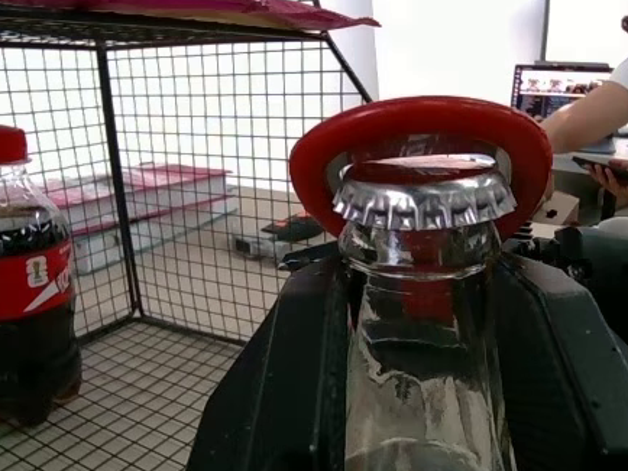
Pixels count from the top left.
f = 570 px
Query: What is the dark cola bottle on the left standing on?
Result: It is standing on the black wire grid at the bottom of the rack.
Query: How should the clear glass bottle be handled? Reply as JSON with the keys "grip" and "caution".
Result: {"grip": "hold the sides firmly but gently and keep it upright", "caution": "glass can break, so avoid knocks and drops"}
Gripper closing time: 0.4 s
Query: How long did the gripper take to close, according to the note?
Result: The gripper took 0.4 s to close.
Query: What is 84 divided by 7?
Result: It is 12.
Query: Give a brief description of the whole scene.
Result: A dark gripper holds a clear glass bottle with a crimped cap and a red ring-shaped piece around its top. To the left is a black wire mesh rack with a bottle of dark soda, and behind it are boxes on a light surface. A computer screen and part of a person holding a phone appear at the right.
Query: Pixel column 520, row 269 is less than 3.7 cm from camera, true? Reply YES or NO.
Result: NO.
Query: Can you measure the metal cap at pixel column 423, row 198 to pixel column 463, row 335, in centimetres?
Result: 2.4 cm.
